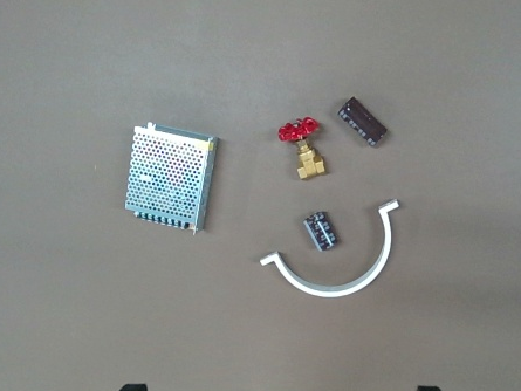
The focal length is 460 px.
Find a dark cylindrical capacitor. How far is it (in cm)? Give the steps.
Pixel: (362, 121)
Edge pixels: (344, 104), (381, 139)
Size in pixels = sqrt((381 - 344)^2 + (139 - 104)^2) = 51 px
Physical size ≈ 6.4 cm
Depth = focal length * physical size / size in pixels = 460 * 6.4 / 51 = 57.7 cm
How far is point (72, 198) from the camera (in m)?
0.641
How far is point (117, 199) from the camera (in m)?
0.636
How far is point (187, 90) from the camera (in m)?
0.598
